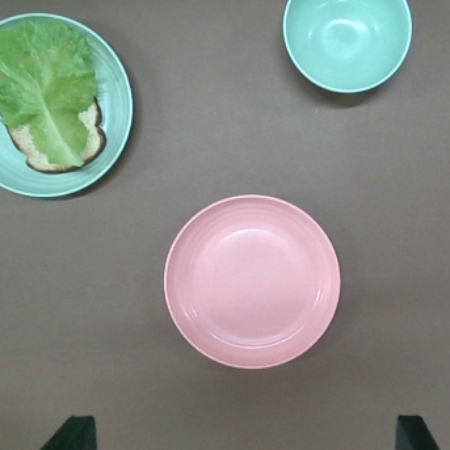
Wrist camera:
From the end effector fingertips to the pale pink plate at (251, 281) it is 42.1 cm.
